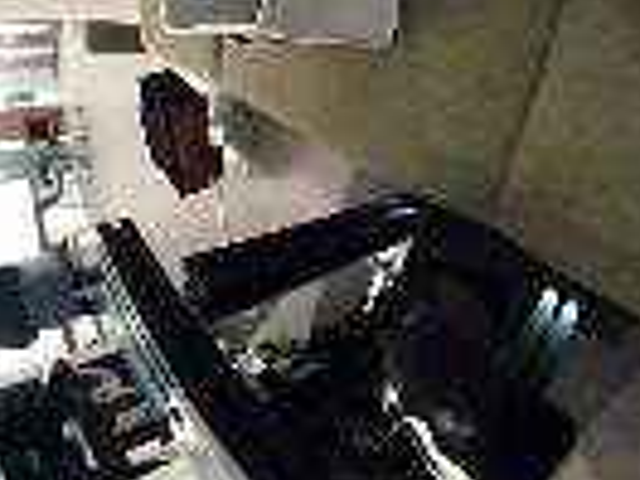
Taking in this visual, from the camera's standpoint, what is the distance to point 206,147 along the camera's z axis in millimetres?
1291

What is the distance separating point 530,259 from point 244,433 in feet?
1.248

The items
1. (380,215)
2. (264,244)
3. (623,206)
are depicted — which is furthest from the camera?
(380,215)

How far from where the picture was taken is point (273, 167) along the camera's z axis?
1369mm

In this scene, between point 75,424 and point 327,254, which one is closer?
point 327,254

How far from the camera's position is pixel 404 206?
1.635 feet

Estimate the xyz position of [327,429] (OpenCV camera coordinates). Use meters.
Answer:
(0.007, 0.325, 0.601)

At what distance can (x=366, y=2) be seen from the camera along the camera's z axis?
298 mm

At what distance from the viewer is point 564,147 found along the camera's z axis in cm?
26.5

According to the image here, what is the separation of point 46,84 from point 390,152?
30.334ft

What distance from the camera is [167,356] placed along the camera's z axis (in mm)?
291

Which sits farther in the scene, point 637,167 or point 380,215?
point 380,215

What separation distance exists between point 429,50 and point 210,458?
0.407m

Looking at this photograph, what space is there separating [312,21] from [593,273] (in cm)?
33.9

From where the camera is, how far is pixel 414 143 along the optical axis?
1.242ft

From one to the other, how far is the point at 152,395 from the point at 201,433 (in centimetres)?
20.2

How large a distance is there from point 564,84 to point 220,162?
1.274 m

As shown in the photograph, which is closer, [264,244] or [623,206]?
[623,206]

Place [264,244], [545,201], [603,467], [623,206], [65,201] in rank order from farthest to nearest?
[65,201]
[603,467]
[264,244]
[545,201]
[623,206]

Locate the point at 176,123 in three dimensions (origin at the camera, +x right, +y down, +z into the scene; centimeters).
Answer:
(-49.6, -38.1, 116.9)

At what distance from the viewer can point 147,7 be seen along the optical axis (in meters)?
0.902

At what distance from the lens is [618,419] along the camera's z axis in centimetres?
68.2

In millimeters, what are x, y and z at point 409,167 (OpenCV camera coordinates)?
(100, -80, 396)
